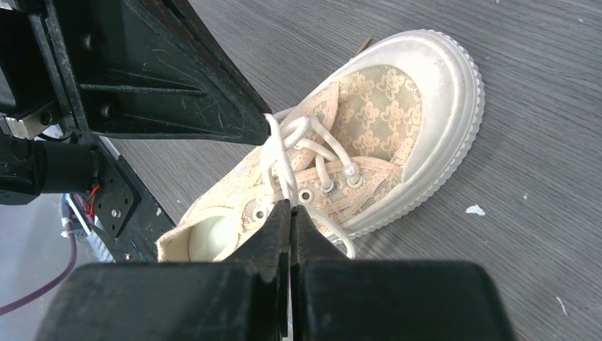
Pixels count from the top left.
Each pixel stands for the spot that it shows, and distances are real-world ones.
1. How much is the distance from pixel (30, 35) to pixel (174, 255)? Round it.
0.16 m.
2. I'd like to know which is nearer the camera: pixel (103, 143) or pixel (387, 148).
Pixel (387, 148).
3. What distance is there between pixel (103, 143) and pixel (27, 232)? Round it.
0.25 m.
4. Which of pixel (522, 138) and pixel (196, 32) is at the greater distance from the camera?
Pixel (522, 138).
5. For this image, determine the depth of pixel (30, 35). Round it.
0.11 m.
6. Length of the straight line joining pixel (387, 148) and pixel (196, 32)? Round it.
0.12 m.
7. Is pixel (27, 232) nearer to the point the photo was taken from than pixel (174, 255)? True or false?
False.
